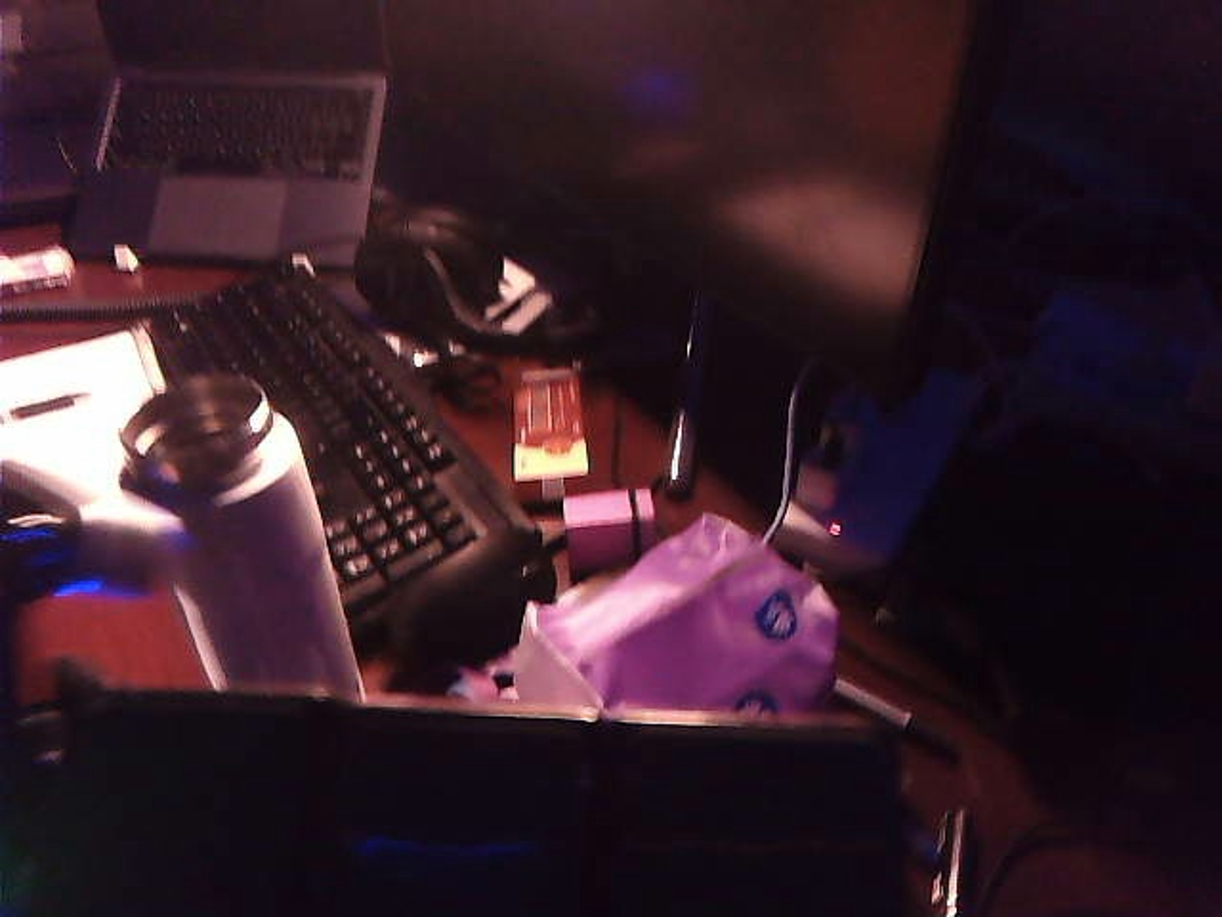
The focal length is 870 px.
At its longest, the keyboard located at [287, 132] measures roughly 10.9 inches.
